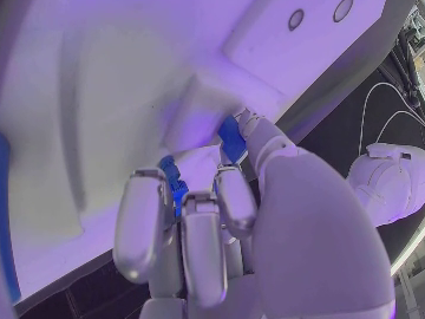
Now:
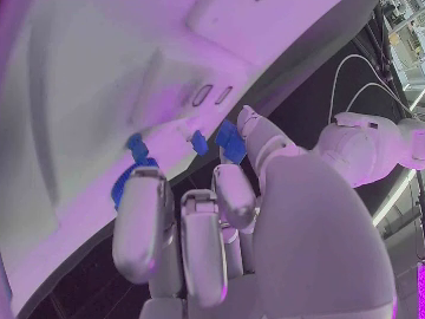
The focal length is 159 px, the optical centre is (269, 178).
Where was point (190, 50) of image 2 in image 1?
[226, 78]
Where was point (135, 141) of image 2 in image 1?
[167, 163]
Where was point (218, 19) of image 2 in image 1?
[254, 49]
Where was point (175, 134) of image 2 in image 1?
[208, 159]
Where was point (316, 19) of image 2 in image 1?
[346, 48]
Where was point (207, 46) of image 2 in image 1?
[242, 75]
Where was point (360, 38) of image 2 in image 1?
[386, 66]
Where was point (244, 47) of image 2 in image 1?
[278, 78]
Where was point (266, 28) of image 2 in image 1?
[298, 59]
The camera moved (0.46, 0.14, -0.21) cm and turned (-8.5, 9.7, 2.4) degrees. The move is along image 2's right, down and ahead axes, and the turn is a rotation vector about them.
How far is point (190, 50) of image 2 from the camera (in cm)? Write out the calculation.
In image 1: (226, 78)
Lens distortion: too large to triangulate
Depth by eye ≈ 8.0 cm
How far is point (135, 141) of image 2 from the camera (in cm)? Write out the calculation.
In image 1: (167, 163)
Lens distortion: too large to triangulate
Depth by eye ≈ 10.0 cm
